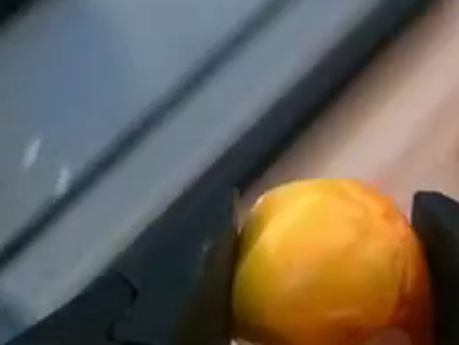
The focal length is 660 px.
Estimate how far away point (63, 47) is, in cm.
199.1
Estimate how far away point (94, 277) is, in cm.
27.6
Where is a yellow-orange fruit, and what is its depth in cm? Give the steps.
Location: (330, 279)
Edge pixels: (232, 283), (429, 283)
Span in pixels = 429 - 232 = 197 px
True span ≈ 2.7 cm
Distance from the camera = focal length · true span / span in pixels = 660 · 2.7 / 197 = 9.0 cm
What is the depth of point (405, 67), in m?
0.322
